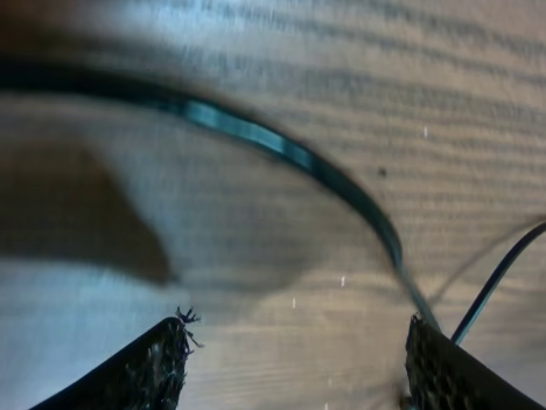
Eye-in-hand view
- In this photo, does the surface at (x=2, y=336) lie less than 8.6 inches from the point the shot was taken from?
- yes
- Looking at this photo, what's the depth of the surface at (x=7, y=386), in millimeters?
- about 103 millimeters
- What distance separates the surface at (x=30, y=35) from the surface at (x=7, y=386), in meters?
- about 0.089 meters
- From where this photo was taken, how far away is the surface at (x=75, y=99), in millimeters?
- about 74 millimeters
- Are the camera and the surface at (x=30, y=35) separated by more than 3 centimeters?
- yes
